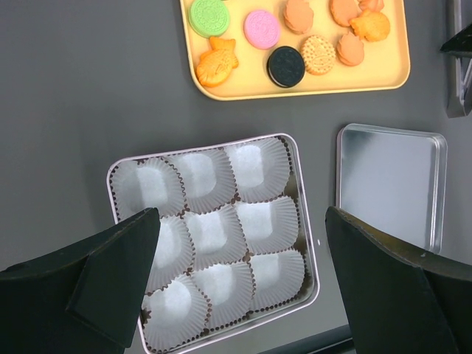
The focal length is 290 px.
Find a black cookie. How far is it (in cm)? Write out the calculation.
Location: (285, 64)
Edge pixels: (274, 50), (297, 84)
Apparent size = sqrt((297 - 274)**2 + (84 - 50)**2) = 41 px
Physical size ~ 4.6 cm
Depth = focal length * physical size / apparent size = 290 * 4.6 / 41 = 32.5 cm
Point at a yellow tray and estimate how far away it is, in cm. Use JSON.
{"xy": [384, 70], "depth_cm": 39.1}
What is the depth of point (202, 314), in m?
0.284
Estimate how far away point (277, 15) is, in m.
0.340
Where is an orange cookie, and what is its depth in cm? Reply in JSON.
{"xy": [371, 26], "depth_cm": 36.6}
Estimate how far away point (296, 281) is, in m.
0.312
